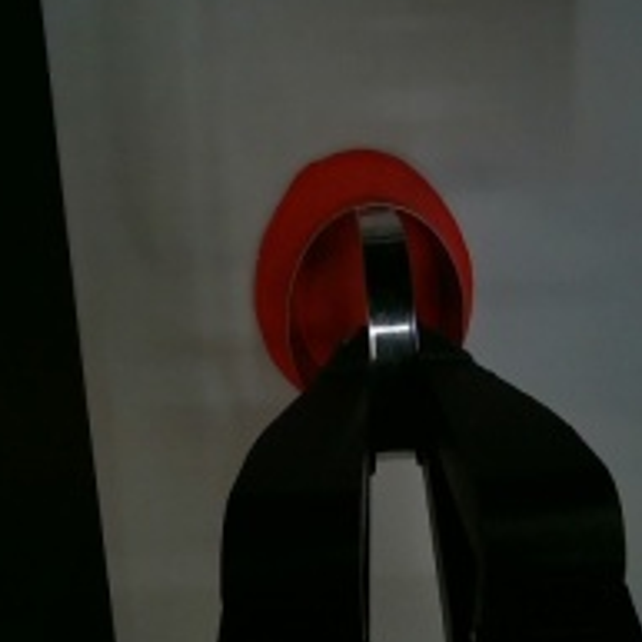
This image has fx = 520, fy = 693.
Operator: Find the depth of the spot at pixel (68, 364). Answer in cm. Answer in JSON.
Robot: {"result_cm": 21}
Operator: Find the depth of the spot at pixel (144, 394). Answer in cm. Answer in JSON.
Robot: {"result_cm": 21}
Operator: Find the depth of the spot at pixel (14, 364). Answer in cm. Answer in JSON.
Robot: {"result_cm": 21}
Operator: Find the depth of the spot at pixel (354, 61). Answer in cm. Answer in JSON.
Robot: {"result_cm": 19}
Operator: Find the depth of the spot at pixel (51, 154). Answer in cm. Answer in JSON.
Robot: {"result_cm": 20}
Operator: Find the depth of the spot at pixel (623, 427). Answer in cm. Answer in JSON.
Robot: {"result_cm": 21}
